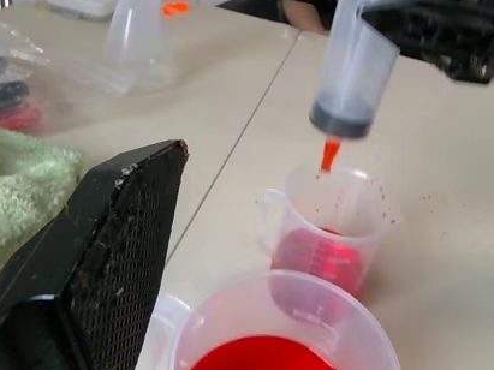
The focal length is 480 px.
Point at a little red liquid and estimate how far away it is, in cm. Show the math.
Pixel: (305, 251)
Opposite edges: (277, 245), (362, 273)
Span in the image = sqrt((362 - 277)^2 + (273 - 245)^2) = 89 px
Real span ≈ 5.8 cm
Distance from the camera = focal length * real span / span in the image = 480 * 5.8 / 89 = 31.3 cm
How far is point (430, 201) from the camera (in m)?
0.477
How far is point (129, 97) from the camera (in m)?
0.523
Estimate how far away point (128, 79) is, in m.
0.467
